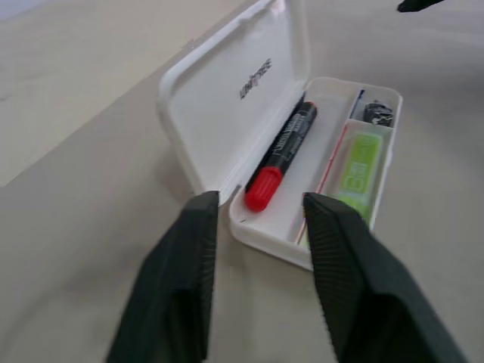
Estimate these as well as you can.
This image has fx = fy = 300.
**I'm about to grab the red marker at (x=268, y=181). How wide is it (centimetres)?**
1.7

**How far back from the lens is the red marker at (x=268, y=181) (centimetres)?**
20.0

